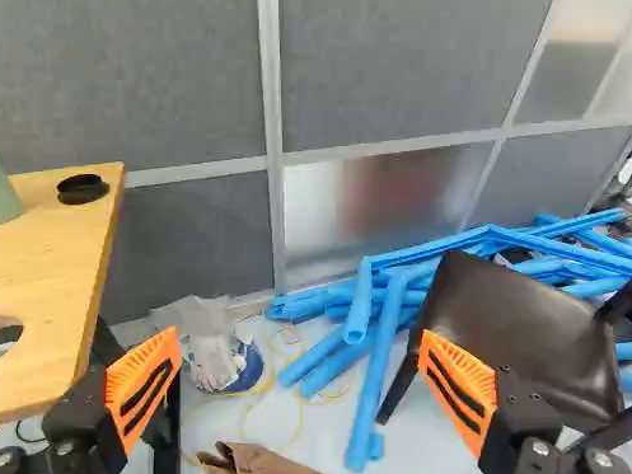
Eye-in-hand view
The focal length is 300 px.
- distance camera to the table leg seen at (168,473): 27.8 inches
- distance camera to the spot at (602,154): 57.5 inches
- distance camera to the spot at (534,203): 58.9 inches
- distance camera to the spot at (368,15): 30.9 inches
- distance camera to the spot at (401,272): 43.4 inches
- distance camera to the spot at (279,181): 36.8 inches
